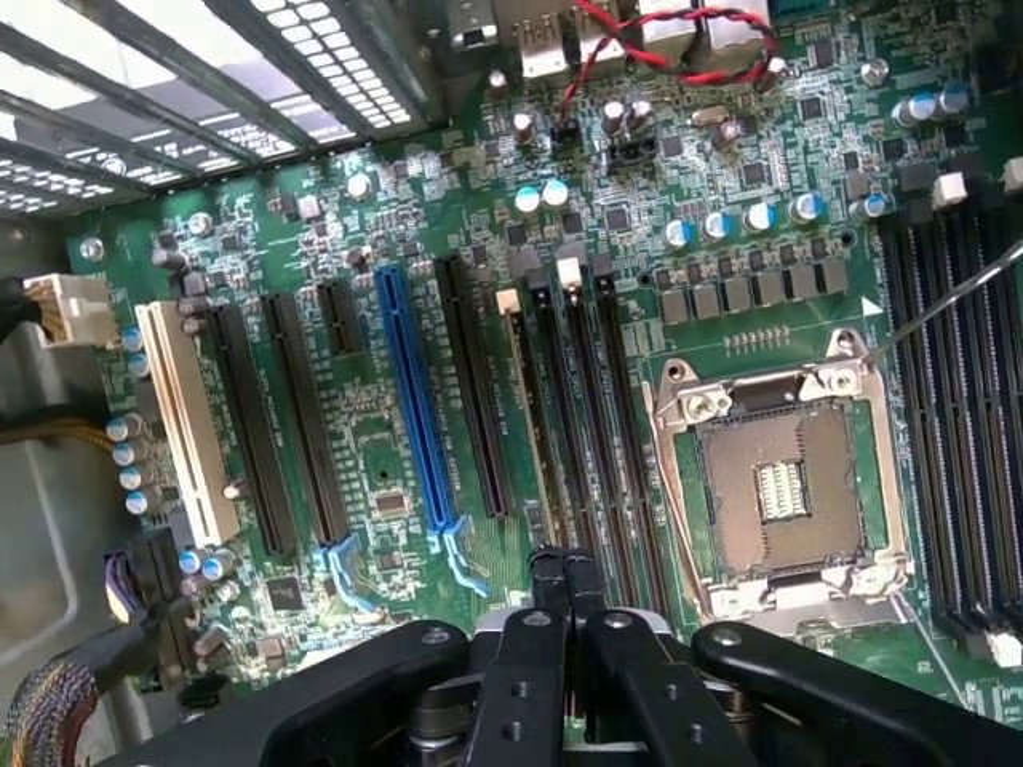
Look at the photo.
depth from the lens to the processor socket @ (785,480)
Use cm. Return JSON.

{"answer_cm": 21.4}

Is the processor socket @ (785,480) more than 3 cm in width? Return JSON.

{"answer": true}

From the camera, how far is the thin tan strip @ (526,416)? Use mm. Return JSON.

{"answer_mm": 215}

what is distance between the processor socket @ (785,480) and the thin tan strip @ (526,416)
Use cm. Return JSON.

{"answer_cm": 9.1}

